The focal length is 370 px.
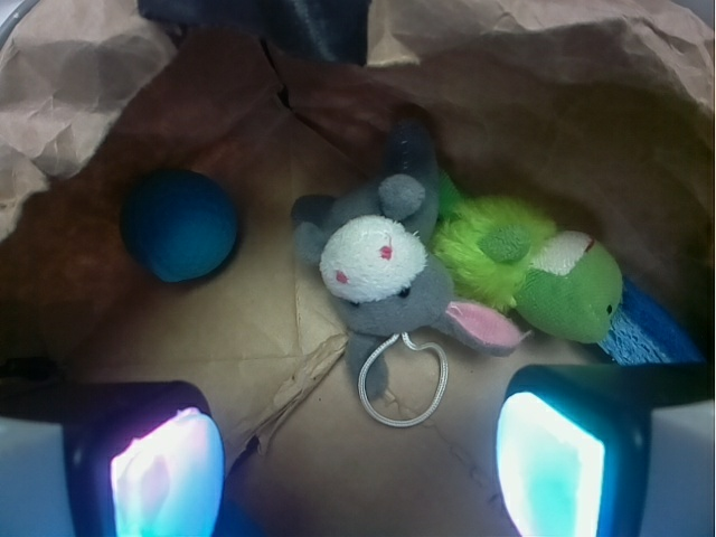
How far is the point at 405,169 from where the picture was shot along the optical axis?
0.383 ft

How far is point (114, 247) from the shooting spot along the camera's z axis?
14.9 cm

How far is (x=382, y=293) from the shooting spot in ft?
0.35

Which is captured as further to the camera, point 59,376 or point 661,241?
point 59,376

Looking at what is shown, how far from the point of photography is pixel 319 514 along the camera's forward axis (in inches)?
5.22

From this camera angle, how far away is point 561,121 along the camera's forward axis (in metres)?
0.10

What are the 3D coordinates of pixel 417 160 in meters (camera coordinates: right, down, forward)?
(0.025, -0.036, 0.117)

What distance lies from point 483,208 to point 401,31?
72 millimetres

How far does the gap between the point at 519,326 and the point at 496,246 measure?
0.03 metres

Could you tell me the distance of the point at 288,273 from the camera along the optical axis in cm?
15.0

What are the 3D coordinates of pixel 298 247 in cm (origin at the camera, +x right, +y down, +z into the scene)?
(-1.4, -0.9, 12.2)

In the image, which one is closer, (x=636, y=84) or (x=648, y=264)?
(x=636, y=84)

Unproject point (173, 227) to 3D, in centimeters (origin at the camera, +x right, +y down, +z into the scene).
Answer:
(-5.8, -1.6, 12.7)

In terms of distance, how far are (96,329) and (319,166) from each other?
0.12 m

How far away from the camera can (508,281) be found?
0.12 m

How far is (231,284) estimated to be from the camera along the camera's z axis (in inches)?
5.94

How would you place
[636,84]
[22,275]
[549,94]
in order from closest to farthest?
[636,84] < [549,94] < [22,275]

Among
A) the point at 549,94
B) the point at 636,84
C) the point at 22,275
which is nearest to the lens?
the point at 636,84

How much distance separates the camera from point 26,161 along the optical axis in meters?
0.06

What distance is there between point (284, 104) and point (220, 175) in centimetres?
4.2

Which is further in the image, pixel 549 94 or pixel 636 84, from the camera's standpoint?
pixel 549 94

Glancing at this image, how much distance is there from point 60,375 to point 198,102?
126 millimetres

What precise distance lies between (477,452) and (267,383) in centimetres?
8.2
